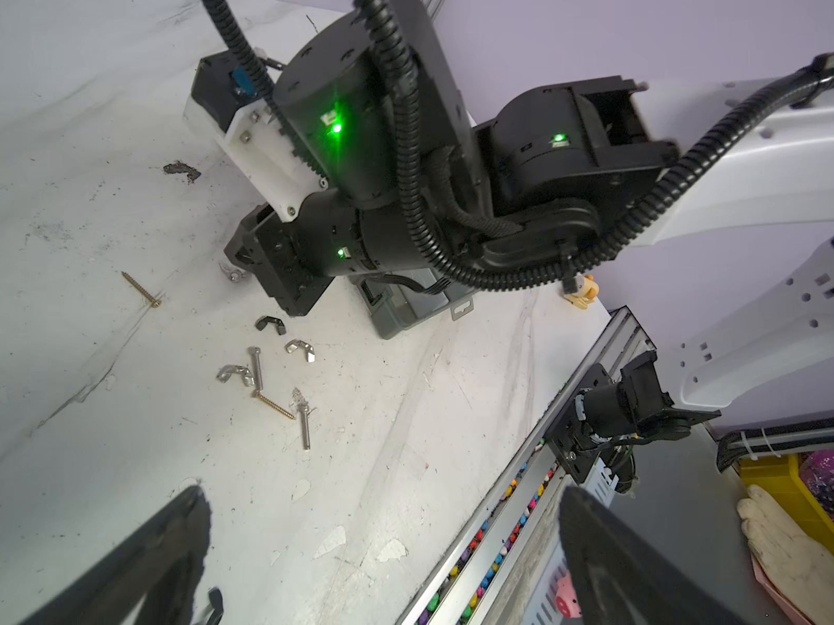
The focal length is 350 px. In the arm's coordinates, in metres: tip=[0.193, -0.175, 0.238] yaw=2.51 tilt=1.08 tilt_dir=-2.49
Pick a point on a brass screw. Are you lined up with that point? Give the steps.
Brass screw: pixel (156, 302)
Spot straight below the gripper: (246, 527)
Offset right in the image ~ -0.102 m
Offset up in the image ~ 0.152 m
Image right, in the arm's axes = (cos(yaw), sin(yaw)) = (cos(2.51), sin(2.51)) = (-0.807, 0.590)
Image up, in the arm's axes = (-sin(yaw), cos(yaw)) = (-0.590, -0.807)
Move = offset right * image right + offset up * image up = -0.102 * (-0.807, 0.590) + 0.152 * (-0.590, -0.807) = (-0.007, -0.183) m
New position = tip + move = (0.193, -0.175) + (-0.007, -0.183) = (0.186, -0.358) m
Length of the move = sqrt((-0.007)**2 + (-0.183)**2) = 0.183 m
Lined up (within 0.02 m)? 0.183 >= 0.02, so no
